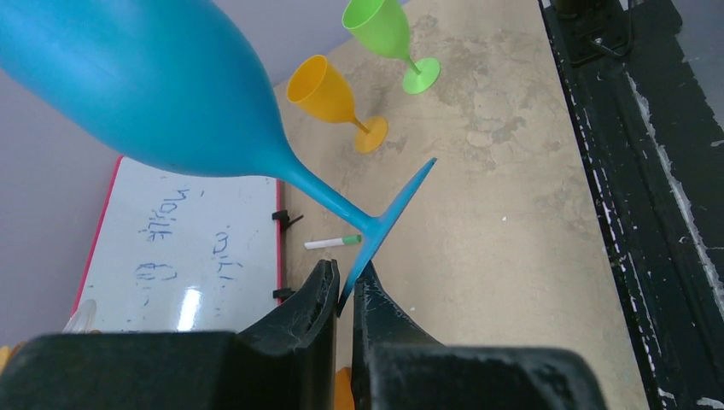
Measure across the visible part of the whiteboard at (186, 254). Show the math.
Real size ≈ 30.1 cm
Edges: (95, 242), (279, 267)
Apparent size = √((279 - 95)² + (267 - 242)²) = 186 px
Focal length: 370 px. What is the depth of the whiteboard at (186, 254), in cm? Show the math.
Distance = focal length · real size / apparent size = 370 · 30.1 / 186 = 59.9 cm
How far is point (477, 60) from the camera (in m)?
0.58
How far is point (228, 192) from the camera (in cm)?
69.5
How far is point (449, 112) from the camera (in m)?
0.57
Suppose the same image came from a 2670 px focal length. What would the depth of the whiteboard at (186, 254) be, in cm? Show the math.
Distance = focal length · real size / apparent size = 2670 · 30.1 / 186 = 432.1 cm
